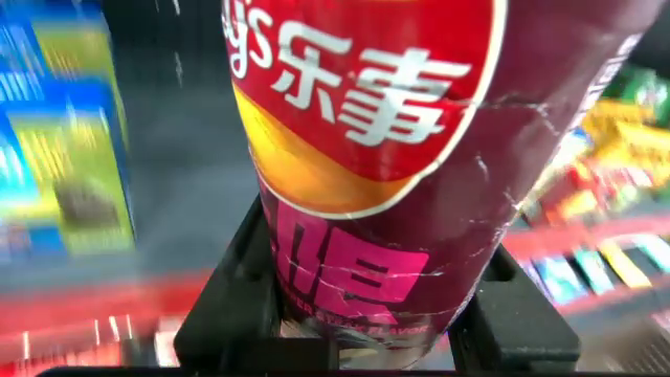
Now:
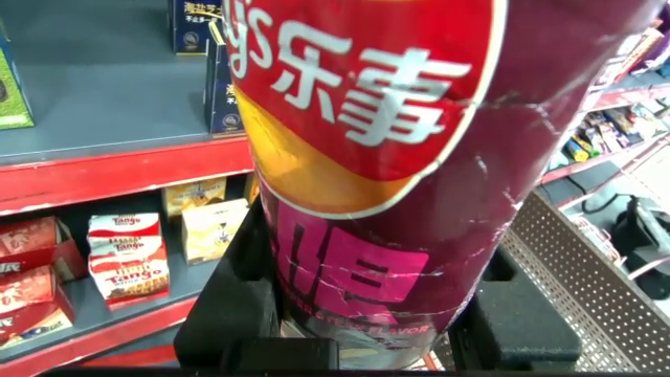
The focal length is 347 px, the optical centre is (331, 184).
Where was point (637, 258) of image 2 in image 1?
out of view
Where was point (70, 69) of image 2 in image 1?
[173, 176]
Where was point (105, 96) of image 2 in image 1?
[199, 208]
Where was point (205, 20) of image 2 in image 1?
hidden
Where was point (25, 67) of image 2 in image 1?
[136, 174]
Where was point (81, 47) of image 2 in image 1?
[185, 152]
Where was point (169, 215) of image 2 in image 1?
hidden
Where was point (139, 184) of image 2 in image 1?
hidden
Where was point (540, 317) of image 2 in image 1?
on the gripper
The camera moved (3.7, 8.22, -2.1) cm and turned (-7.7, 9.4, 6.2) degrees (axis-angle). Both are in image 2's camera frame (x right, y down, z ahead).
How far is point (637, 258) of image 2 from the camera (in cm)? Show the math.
Same point in image 1: out of view, so can't triangulate
Depth ≈ 147.3 cm
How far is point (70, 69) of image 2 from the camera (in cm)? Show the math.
Same point in image 1: (173, 176)
Lens distortion: small
With the camera's turn undone = (173, 176) rotated by (7.7, -9.4, -6.2) degrees = (93, 148)
Parallax in y = 148 - 69 = 79 px
Pixels from centre = 148 - 184 = -36 px
Depth = (focal length · move down - pixels from centre · move ahead) / parallax = (347 · 8.22 - (-36) · (-2.1)) / 79 = (2852.34 - 75.6) / 79 = 2776.74 / 79 = 35.1 cm
